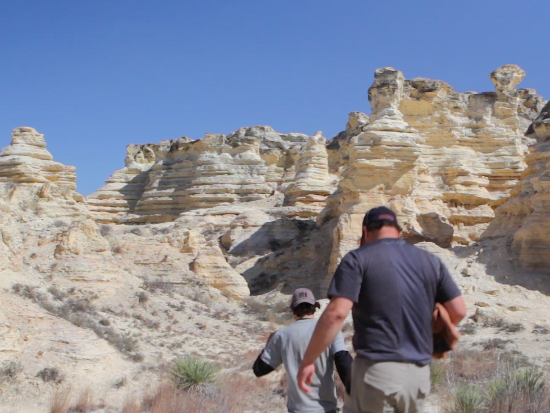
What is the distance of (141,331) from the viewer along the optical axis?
41.3 ft

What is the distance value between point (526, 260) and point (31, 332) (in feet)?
42.8

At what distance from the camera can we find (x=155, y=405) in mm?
7895

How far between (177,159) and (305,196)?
13147mm

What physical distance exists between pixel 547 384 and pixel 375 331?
5536 millimetres

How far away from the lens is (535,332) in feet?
44.7

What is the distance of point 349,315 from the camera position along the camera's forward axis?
58.1 feet

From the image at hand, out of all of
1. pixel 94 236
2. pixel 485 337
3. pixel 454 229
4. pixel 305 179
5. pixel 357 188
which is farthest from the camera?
pixel 305 179

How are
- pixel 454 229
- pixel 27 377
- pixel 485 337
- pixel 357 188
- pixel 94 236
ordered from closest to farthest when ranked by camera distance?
pixel 27 377 < pixel 485 337 < pixel 94 236 < pixel 357 188 < pixel 454 229

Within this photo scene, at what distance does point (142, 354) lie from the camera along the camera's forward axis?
36.9 ft

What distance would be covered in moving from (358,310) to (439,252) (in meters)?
16.3

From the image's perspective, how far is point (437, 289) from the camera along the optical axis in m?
3.32

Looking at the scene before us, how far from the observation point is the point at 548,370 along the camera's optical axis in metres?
9.66

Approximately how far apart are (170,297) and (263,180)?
23947 millimetres

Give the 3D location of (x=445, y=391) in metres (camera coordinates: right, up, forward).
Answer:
(2.31, -2.51, 8.36)

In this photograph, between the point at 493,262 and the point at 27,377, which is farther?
the point at 493,262

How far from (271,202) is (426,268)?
31.6 meters

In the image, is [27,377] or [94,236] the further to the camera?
[94,236]

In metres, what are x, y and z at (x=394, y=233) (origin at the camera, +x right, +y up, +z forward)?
(0.66, -0.15, 3.41)

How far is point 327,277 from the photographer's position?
20.6 meters

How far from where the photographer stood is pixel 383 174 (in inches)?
810

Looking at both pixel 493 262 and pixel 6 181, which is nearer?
pixel 493 262

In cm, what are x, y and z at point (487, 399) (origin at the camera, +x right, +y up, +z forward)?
(230, -209, 665)
